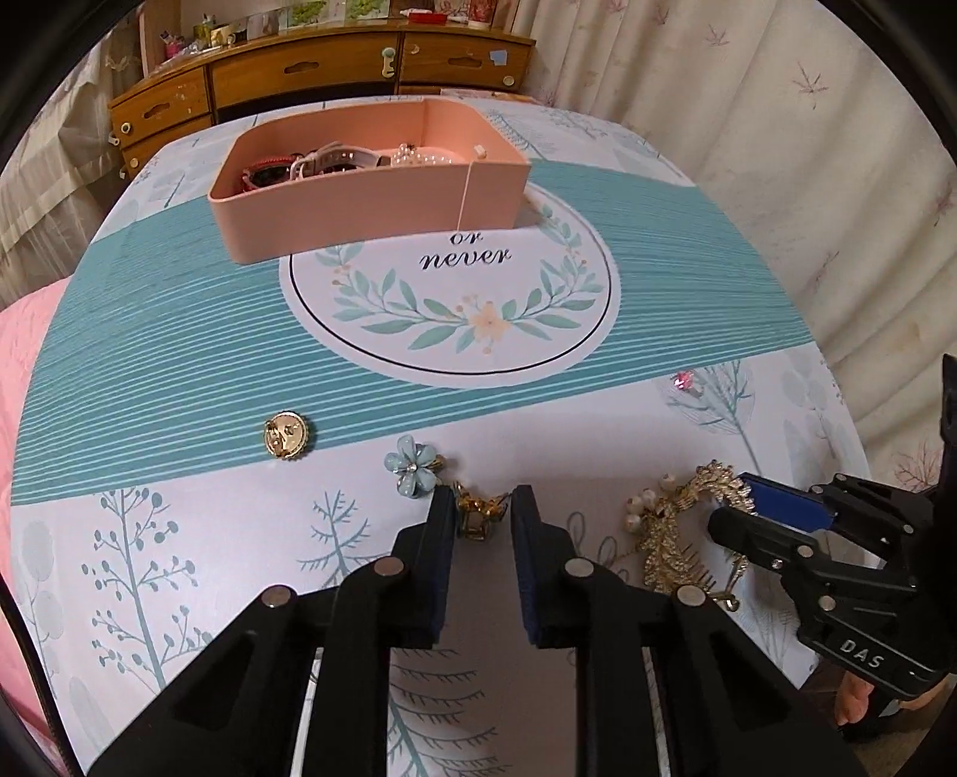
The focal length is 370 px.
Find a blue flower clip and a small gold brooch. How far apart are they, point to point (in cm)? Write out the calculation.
Blue flower clip: at (411, 470), depth: about 13.2 cm
Small gold brooch: at (479, 513), depth: about 12.7 cm
Offset in the image plane: about 2.9 cm
Depth offset = 13.2 - 12.7 = 0.5 cm
Straight-line distance = sqrt(offset in the image plane^2 + depth offset^2) = sqrt(2.9^2 + 0.5^2) = 2.9 cm
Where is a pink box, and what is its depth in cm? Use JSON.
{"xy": [371, 198], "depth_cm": 16.4}
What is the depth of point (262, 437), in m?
0.130
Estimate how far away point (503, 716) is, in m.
0.098
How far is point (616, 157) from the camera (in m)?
0.323
